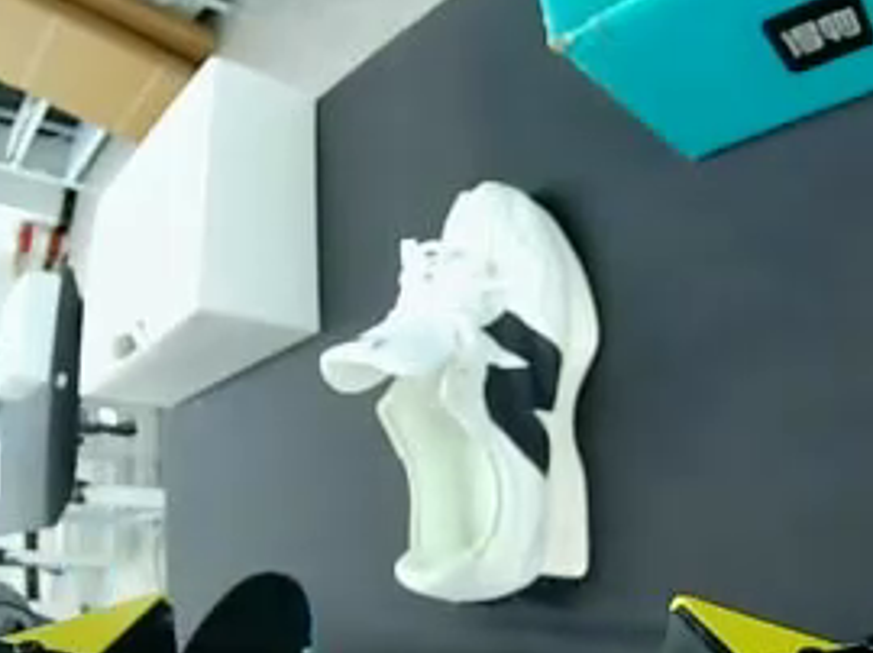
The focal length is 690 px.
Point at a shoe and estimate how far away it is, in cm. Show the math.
Location: (489, 341)
Edge pixels: (424, 243), (545, 577)
Size in the image = sqrt((545 - 424)^2 + (577 - 243)^2) = 355 px
Actual size: about 23.6 cm
Depth = focal length * actual size / size in the image = 690 * 23.6 / 355 = 45.9 cm
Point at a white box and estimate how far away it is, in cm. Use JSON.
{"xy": [202, 282], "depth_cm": 60.0}
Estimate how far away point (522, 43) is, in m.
0.54
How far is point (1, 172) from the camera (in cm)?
453.3
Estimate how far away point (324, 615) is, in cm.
62.4
